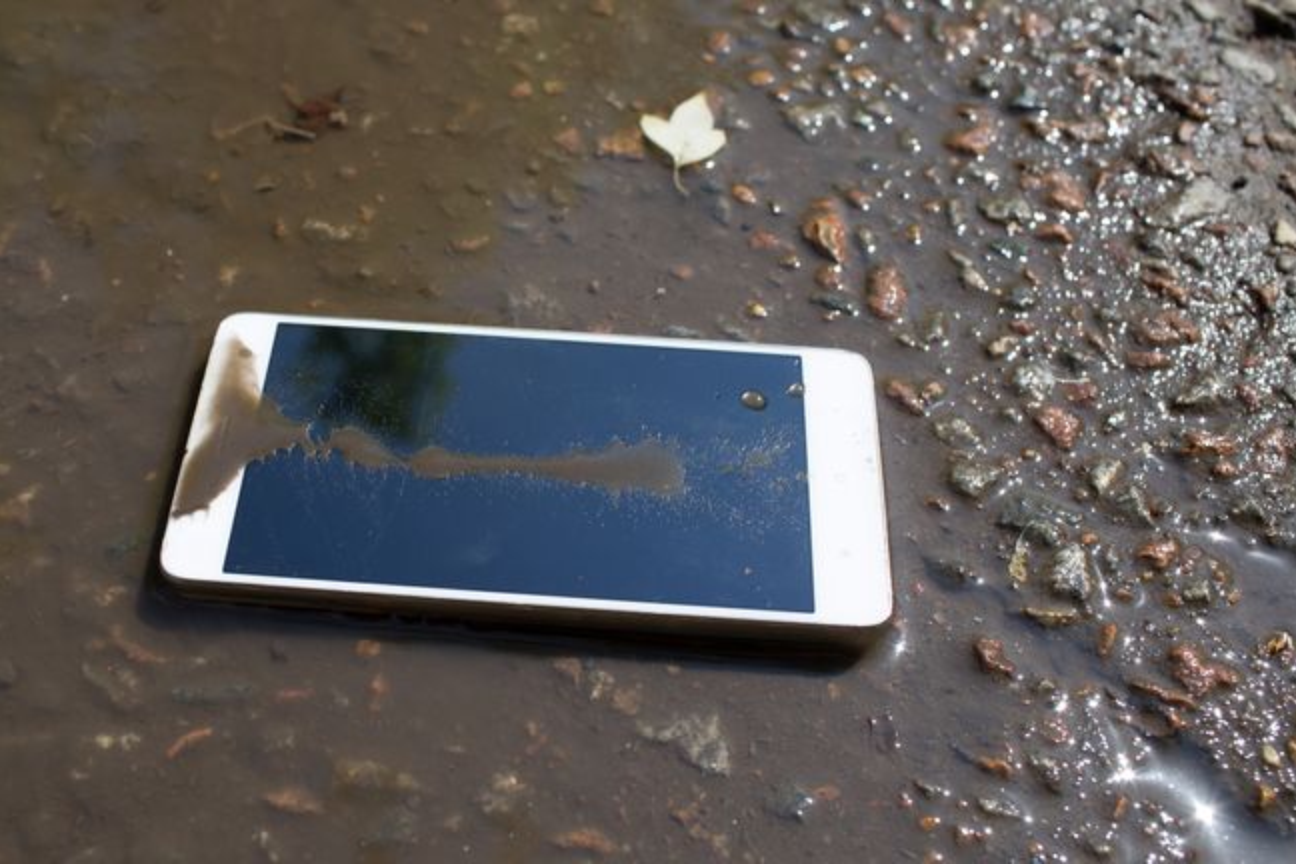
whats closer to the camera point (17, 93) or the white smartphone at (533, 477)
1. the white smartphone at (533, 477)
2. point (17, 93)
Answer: 1
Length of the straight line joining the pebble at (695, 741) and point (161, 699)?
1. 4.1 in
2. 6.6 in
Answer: 1
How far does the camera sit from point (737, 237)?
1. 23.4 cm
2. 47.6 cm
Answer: 2
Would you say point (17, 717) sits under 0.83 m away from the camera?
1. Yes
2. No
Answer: 1
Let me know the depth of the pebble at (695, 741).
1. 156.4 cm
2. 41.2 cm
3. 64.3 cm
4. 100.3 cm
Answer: 2
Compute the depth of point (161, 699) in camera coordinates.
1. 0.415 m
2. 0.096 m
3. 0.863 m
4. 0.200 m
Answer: 1
